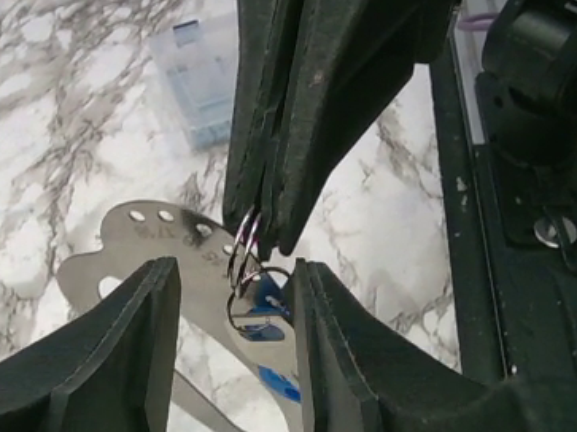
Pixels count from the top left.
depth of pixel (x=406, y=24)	0.17 meters
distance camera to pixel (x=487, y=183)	0.51 meters
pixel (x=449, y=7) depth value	0.17 meters
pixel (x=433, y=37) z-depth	0.18 meters
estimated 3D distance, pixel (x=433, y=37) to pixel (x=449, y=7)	0.01 meters
